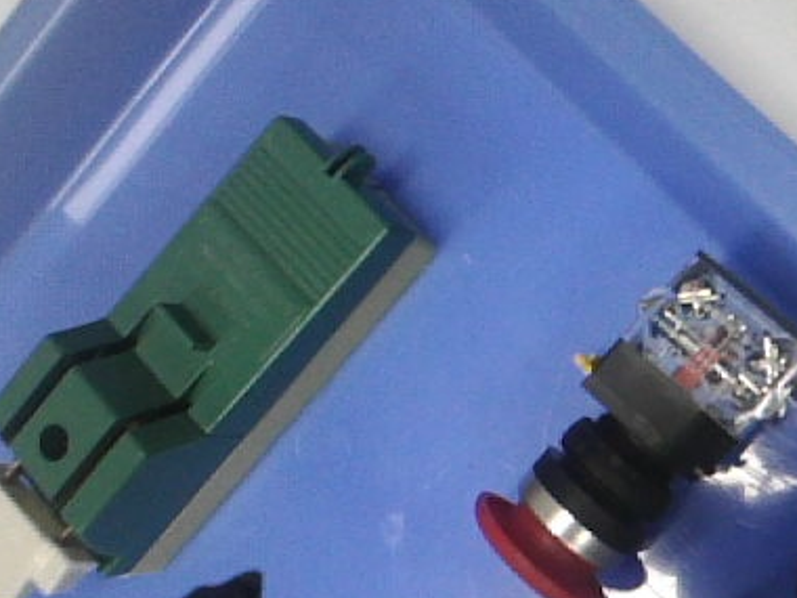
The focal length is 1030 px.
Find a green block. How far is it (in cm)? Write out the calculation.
Pixel: (137, 414)
Edges: (51, 505), (370, 186)
Size in pixels = sqrt((370 - 51)^2 + (505 - 186)^2) = 451 px
Actual size: about 10.6 cm
Distance from the camera = focal length * actual size / size in pixels = 1030 * 10.6 / 451 = 24.2 cm
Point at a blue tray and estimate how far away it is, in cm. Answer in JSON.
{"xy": [567, 152], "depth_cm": 25.5}
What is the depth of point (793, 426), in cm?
23.5
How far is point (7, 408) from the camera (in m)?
0.247
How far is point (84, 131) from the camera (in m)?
0.292
